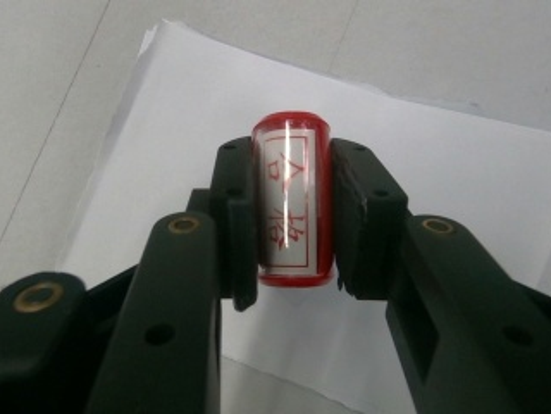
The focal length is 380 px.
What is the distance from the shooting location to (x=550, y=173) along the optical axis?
0.126 m

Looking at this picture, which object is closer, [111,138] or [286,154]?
[286,154]

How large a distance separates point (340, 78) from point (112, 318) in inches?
4.37

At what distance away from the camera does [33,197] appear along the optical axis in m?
0.139

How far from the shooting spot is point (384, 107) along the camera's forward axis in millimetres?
132

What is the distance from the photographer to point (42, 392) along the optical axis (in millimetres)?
49

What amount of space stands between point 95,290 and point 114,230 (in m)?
0.067

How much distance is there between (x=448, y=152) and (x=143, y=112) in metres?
0.110

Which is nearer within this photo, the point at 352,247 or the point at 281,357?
the point at 352,247

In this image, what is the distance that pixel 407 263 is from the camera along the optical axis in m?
0.078

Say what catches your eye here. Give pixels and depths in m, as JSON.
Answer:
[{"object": "red stamp", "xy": [291, 197], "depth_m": 0.102}]

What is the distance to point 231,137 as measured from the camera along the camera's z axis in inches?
5.30

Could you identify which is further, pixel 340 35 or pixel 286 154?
pixel 340 35

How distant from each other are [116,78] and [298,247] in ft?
0.326

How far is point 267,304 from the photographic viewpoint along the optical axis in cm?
12.8

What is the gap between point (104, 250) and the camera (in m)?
0.134

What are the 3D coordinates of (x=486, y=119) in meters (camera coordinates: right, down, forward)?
(0.072, -0.030, 0.129)

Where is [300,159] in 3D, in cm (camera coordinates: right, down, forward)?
(0.7, -1.3, 10.3)
